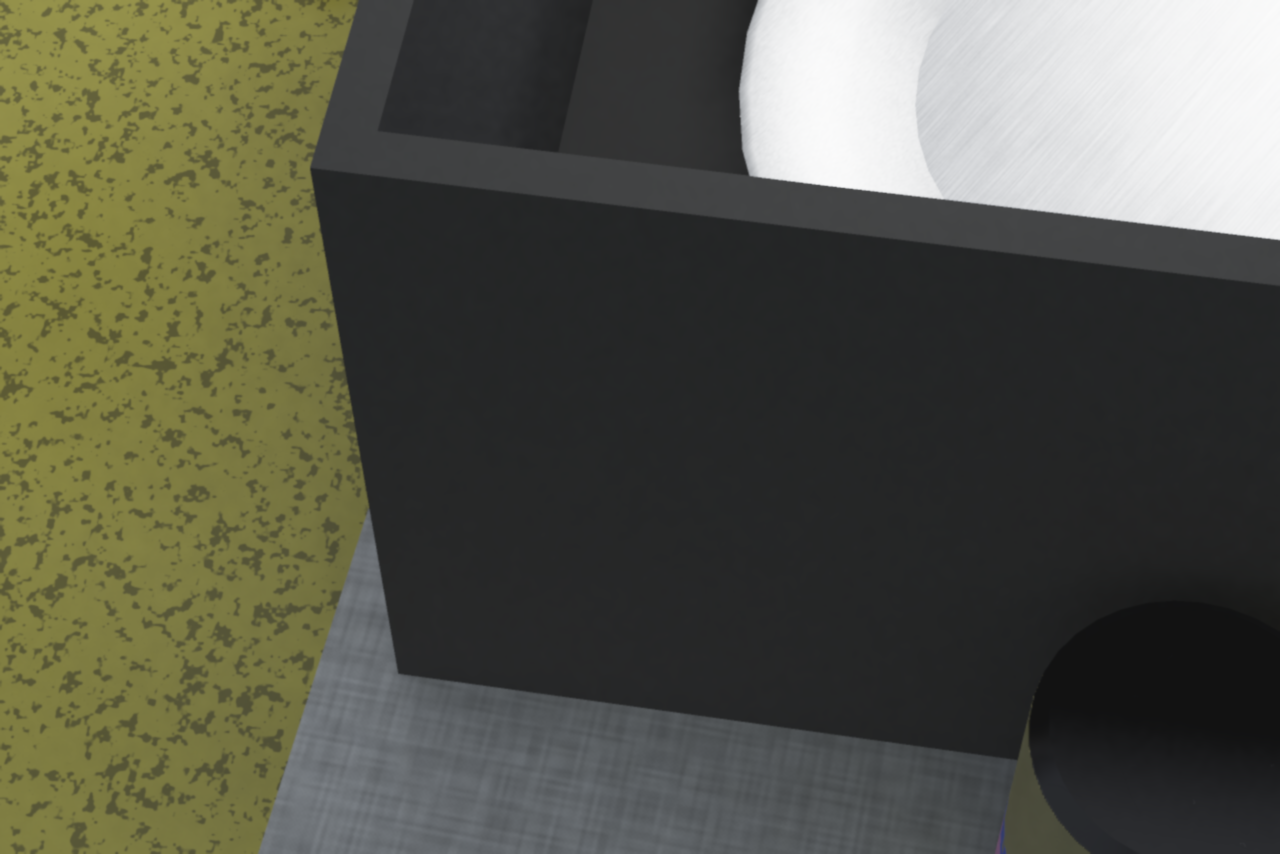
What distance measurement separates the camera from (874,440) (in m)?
0.60

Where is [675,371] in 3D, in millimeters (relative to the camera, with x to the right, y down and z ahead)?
(8, -12, 592)

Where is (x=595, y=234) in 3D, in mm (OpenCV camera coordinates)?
(-9, -40, 555)

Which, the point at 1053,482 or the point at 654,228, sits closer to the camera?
the point at 654,228

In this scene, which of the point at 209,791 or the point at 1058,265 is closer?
the point at 1058,265

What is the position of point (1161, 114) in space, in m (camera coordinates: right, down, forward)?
(0.144, -0.086, 0.738)

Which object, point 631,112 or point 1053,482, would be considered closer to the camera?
point 1053,482

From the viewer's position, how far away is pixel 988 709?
69.9cm

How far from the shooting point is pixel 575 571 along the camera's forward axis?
0.67m

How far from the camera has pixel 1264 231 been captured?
71.6cm

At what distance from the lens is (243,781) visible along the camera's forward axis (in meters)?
0.72

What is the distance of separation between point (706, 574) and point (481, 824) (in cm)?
10.2

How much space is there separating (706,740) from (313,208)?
0.719 ft

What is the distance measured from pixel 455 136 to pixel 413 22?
7.2cm

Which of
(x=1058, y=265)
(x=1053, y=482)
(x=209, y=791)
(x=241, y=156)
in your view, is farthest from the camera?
(x=241, y=156)

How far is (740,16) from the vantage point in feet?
2.84

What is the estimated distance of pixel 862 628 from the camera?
67.4 centimetres

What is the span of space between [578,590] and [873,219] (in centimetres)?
17.3

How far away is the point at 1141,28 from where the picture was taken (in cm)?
75.1

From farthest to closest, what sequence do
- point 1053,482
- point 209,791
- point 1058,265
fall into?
point 209,791, point 1053,482, point 1058,265

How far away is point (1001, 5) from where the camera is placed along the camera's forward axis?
2.510ft

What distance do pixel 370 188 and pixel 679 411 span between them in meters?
0.09

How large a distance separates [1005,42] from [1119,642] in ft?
0.71
